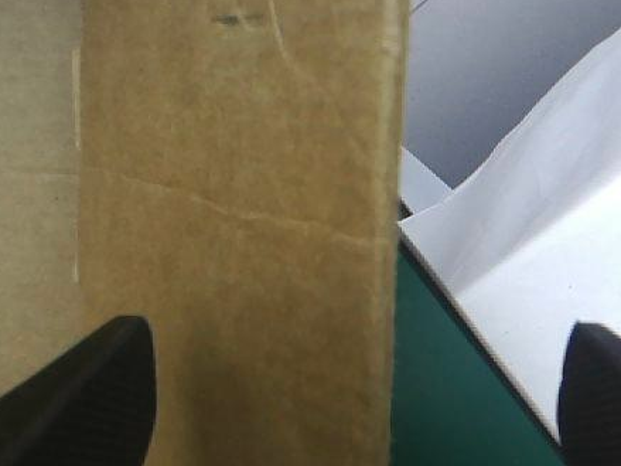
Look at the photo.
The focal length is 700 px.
A string stretched from pixel (575, 259) to pixel (135, 417) would measure 28.5 cm.
In this image, the depth of pixel (575, 259) is roughly 35.0 cm.
From the look of it, pixel (149, 417) is 12.3 cm from the camera.
In camera coordinates, pixel (583, 461) has a depth of 11.2 cm.
The distance from the camera to pixel (135, 417) is 11.5 cm.
From where the picture was taken, pixel (576, 432) is about 11.4 cm away.
Measured from the camera, pixel (122, 422) is 11.0 cm away.
Pixel (128, 332) lies at roughly 11.2 cm from the camera.
